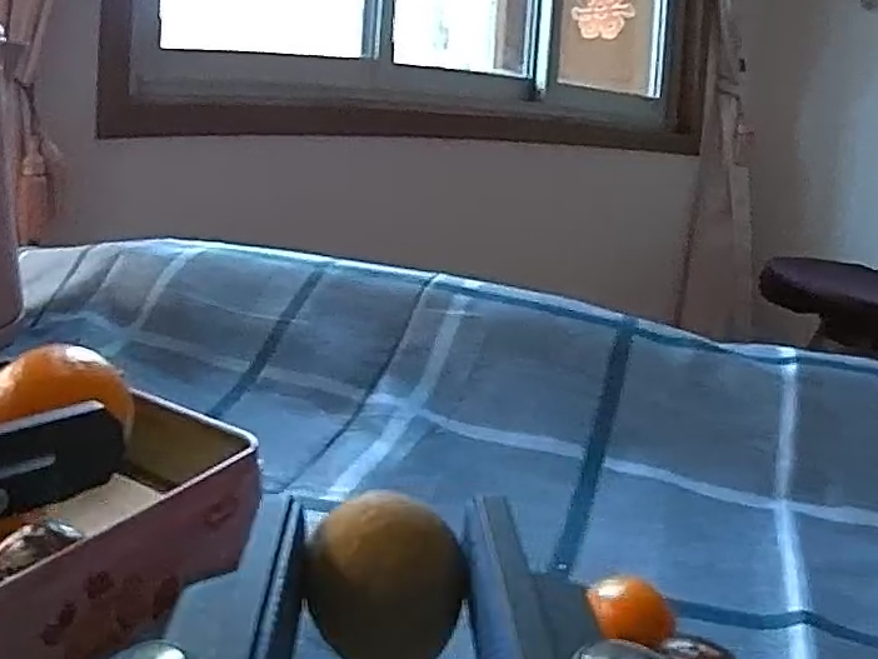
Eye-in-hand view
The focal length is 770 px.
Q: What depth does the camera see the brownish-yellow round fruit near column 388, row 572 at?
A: About 107 millimeters
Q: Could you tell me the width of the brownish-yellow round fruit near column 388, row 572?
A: About 25 millimeters
